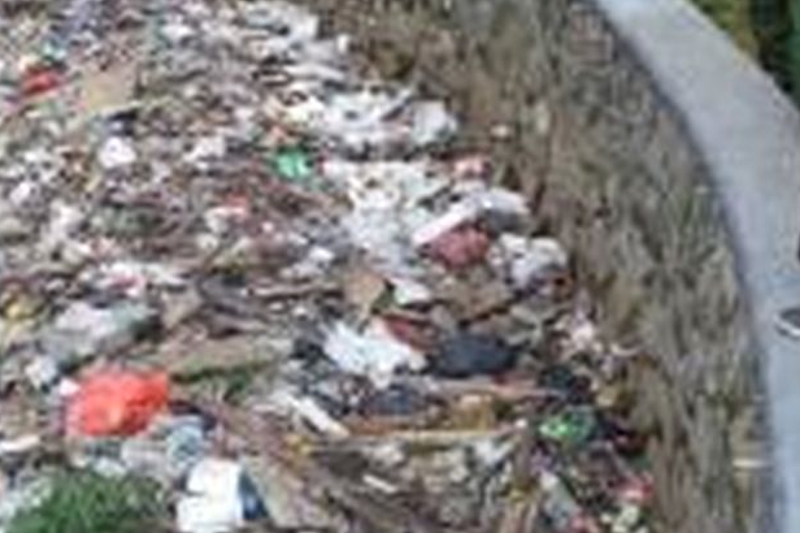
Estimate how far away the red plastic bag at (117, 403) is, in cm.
721.5
